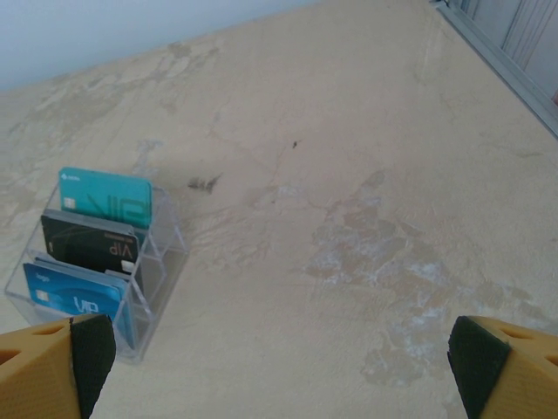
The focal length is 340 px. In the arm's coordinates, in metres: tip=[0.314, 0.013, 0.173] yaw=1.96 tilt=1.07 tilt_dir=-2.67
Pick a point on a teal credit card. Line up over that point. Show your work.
Teal credit card: at (113, 196)
Where the gripper would land: (319, 394)
Error right in the picture ≈ -0.145 m
Error up in the picture ≈ 0.130 m
Picture right, in the arm's axes = (cos(yaw), sin(yaw)) = (cos(1.96), sin(1.96)) = (-0.379, 0.925)
Picture up, in the arm's axes = (-sin(yaw), cos(yaw)) = (-0.925, -0.379)
Move = error right · picture right + error up · picture up = -0.145 · (-0.379, 0.925) + 0.130 · (-0.925, -0.379) = (-0.065, -0.183) m
Target = tip + move = (0.314, 0.013) + (-0.065, -0.183) = (0.249, -0.170) m
Length of the move = √((-0.065)² + (-0.183)²) = 0.194 m
Lined up before moving (within 0.02 m)? 0.194 ≥ 0.02, so no
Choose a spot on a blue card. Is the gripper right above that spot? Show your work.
Blue card: at (74, 290)
Where the gripper would land: (319, 394)
Error right in the picture ≈ -0.169 m
Error up in the picture ≈ 0.064 m
Picture right, in the arm's axes = (cos(yaw), sin(yaw)) = (cos(1.96), sin(1.96)) = (-0.379, 0.925)
Picture up, in the arm's axes = (-sin(yaw), cos(yaw)) = (-0.925, -0.379)
Move = error right · picture right + error up · picture up = -0.169 · (-0.379, 0.925) + 0.064 · (-0.925, -0.379) = (0.005, -0.181) m
Target = tip + move = (0.314, 0.013) + (0.005, -0.181) = (0.319, -0.168) m
Length of the move = √(0.005² + (-0.181)²) = 0.181 m
Lined up (within 0.02 m)? 0.181 ≥ 0.02, so no
